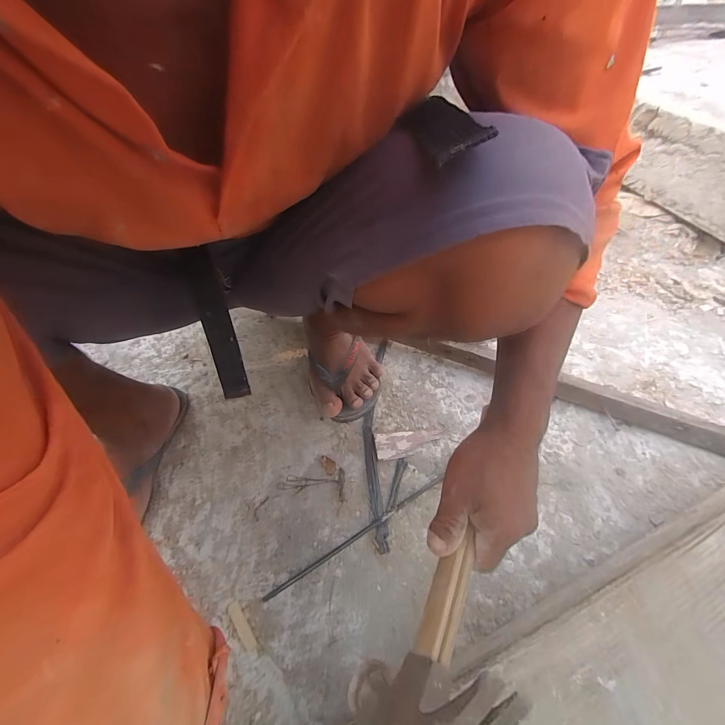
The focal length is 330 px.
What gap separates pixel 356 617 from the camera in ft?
1.171

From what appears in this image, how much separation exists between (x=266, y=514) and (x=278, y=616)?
106 mm

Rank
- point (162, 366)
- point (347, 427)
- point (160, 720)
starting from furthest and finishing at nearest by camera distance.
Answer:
1. point (162, 366)
2. point (347, 427)
3. point (160, 720)

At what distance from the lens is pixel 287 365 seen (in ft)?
1.827

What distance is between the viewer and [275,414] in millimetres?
504

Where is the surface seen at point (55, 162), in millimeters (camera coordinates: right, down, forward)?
(-126, -82, 136)

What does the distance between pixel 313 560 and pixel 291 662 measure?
8.9cm

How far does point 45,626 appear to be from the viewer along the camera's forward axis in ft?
0.453

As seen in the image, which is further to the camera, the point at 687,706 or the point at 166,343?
the point at 166,343

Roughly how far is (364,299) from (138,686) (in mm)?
231

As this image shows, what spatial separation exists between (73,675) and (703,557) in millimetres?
449

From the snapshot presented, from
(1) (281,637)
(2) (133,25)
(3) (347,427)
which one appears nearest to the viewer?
(2) (133,25)

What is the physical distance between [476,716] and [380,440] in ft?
1.013

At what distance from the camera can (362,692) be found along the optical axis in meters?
0.230

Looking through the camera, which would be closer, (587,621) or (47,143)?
(47,143)

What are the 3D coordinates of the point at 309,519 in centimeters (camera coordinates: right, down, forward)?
(-6.6, 19.6, 41.5)

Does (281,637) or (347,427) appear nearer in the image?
(281,637)

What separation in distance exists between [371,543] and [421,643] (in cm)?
18.1

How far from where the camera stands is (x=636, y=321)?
24.11 inches

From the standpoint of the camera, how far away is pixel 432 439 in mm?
477

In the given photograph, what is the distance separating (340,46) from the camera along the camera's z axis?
0.469 ft

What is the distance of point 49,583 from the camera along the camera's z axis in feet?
0.467

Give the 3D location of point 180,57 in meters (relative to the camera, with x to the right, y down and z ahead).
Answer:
(-0.073, -0.122, 0.133)
